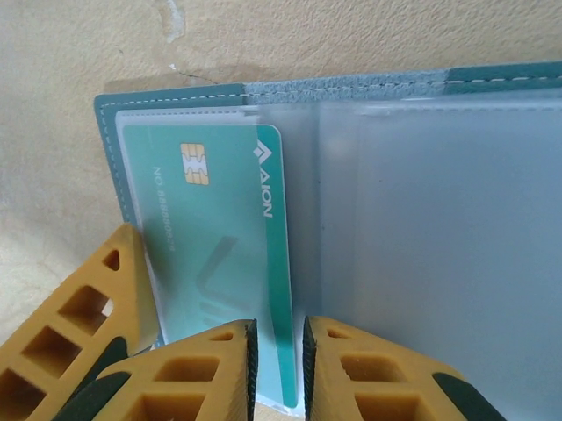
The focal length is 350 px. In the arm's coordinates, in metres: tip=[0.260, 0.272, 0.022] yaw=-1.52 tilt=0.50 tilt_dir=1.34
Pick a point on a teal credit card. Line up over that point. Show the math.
Teal credit card: at (207, 186)
Going straight down, the gripper lands at: (287, 325)
Error right in the image ≈ -0.022 m
Error up in the image ≈ 0.038 m
Image right, in the arm's axes = (cos(yaw), sin(yaw)) = (cos(-1.52), sin(-1.52)) = (0.051, -0.999)
Image up, in the arm's axes = (-sin(yaw), cos(yaw)) = (0.999, 0.051)
Move = error right × image right + error up × image up = -0.022 × (0.051, -0.999) + 0.038 × (0.999, 0.051) = (0.037, 0.024) m
New position = tip + move = (0.260, 0.272) + (0.037, 0.024) = (0.297, 0.296) m
Distance to move = √(0.037² + 0.024²) = 0.044 m
Lined up before moving (within 0.02 m)? 0.044 ≥ 0.02, so no
